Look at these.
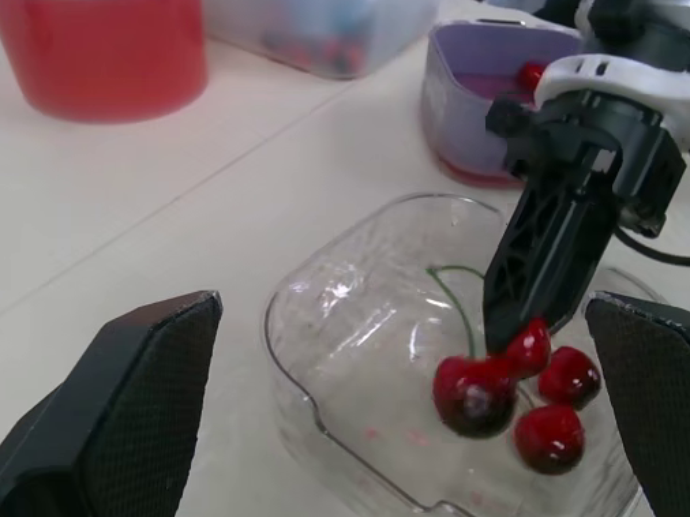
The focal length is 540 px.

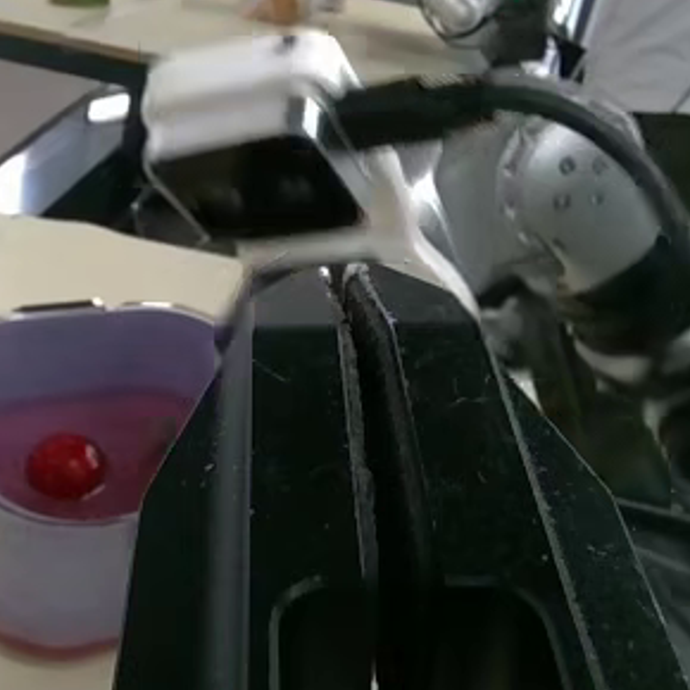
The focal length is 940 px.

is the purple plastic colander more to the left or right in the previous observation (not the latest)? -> right
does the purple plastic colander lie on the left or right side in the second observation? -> left
